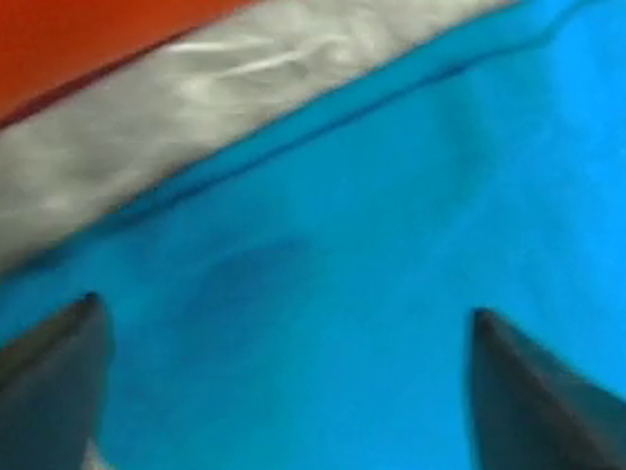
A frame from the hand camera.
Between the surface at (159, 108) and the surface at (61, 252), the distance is 3.8 cm.
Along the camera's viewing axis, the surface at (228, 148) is 19.6 cm out.
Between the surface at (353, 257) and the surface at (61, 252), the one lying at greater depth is the surface at (353, 257).
